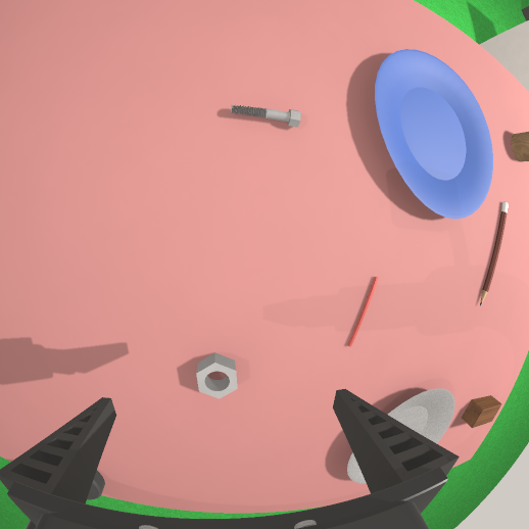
- What depth would a depth sensor at the camera report for the plate at pixel [434, 132] (m)? Digits only.
= 0.179
- How far should the end effector advance along its axis to be level with the nut (m)? Digits only.
= 0.107
- how far is the pencil in front of gripper along the direction its pointing
Give it in m. Digits only.
= 0.113
- To aim the TCP right at the block, is that up or down in the image?
= down
- Robot, how far up or down in your own frame do you need to shift to line up with the pencil (m)? Digits only. Use signs: + is down.
= -0.056
- The gripper needs to line up with the pencil; what side-to-side move does that take (m)? Digits only. Count right as positive.
= 0.321
